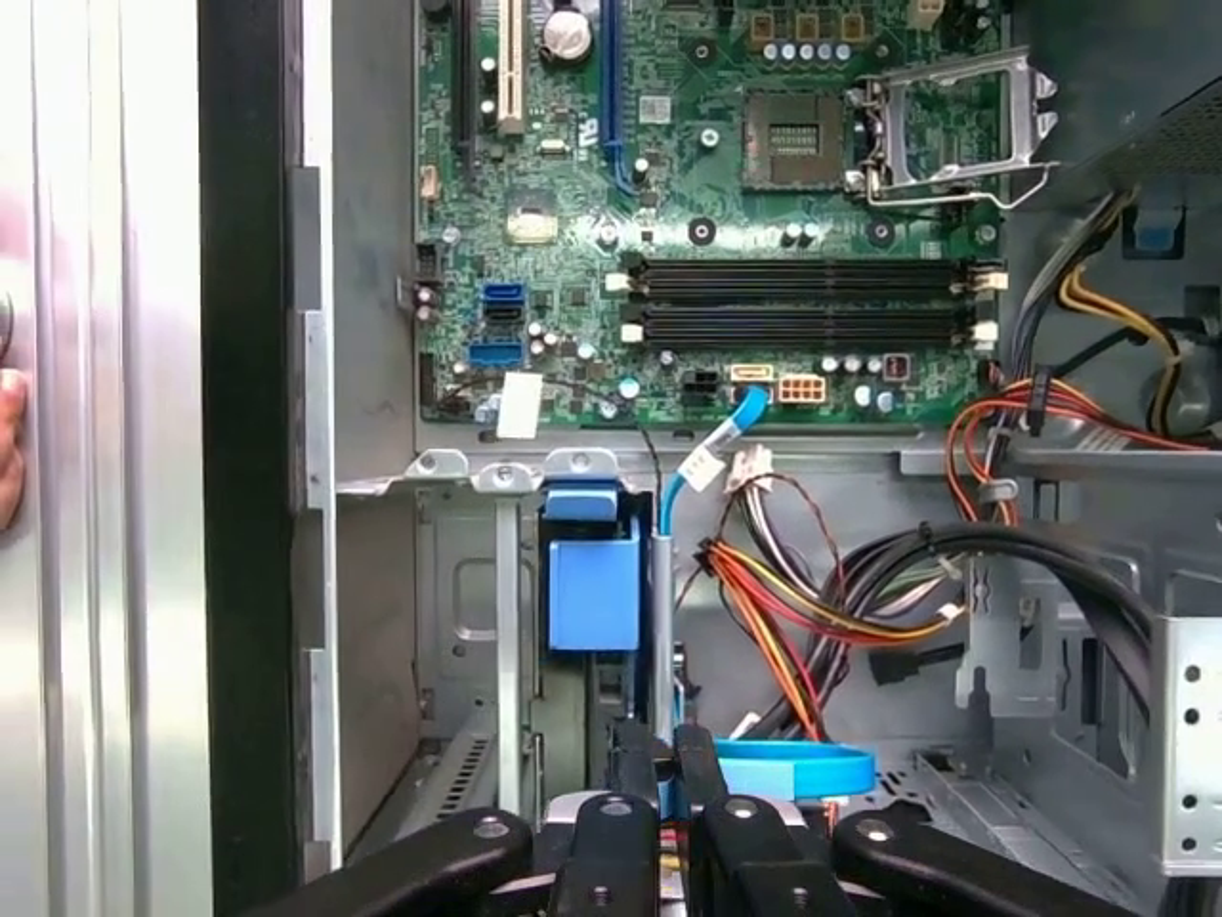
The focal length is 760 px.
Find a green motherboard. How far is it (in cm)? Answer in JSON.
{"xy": [634, 205], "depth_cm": 31.8}
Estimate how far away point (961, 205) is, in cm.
30.7
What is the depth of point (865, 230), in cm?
31.7
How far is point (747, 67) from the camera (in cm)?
31.6
